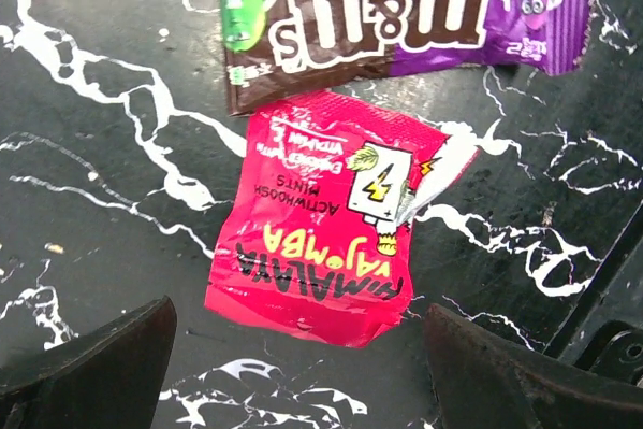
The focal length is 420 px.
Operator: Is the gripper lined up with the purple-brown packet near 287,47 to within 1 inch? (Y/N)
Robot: N.
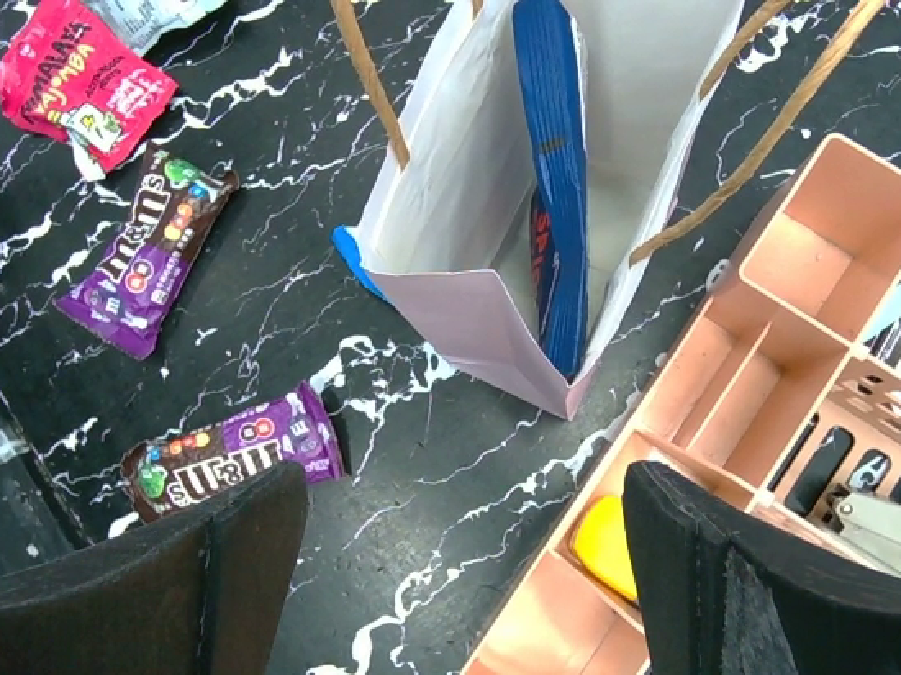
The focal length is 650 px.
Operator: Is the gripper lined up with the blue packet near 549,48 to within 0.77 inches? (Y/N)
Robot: N.
